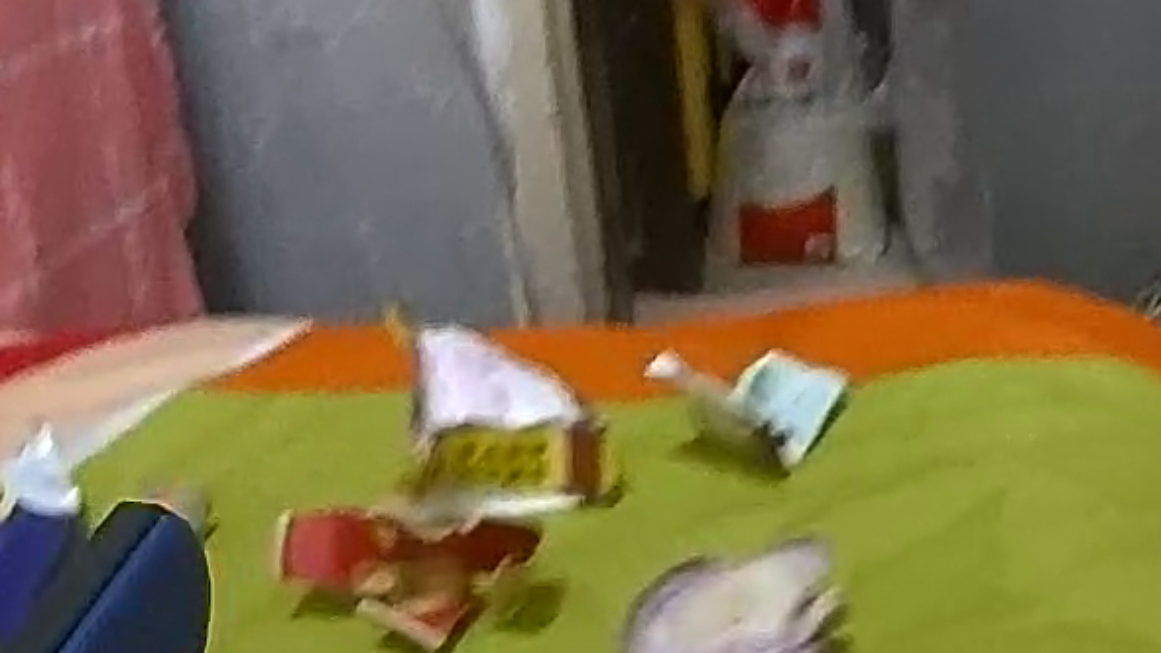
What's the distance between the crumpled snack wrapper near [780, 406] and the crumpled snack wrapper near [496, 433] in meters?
0.082 m

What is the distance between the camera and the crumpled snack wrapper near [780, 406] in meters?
0.342 m

